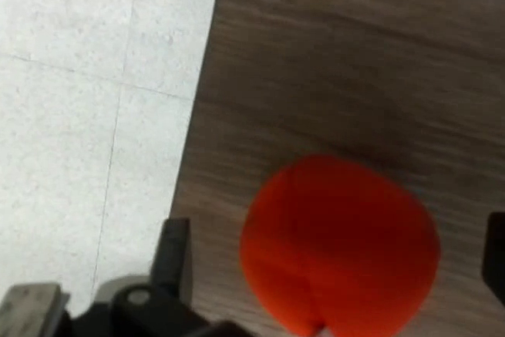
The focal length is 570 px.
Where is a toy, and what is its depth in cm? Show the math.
Location: (338, 251)
Opposite edges: (267, 180), (408, 322)
Span in pixels = √((408 - 267)² + (322 - 180)²) = 200 px
Actual span ≈ 5.1 cm
Distance = focal length · actual span / span in pixels = 570 · 5.1 / 200 = 14.5 cm
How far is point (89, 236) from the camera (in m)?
0.950
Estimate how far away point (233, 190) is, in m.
0.177
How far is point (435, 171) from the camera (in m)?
0.167
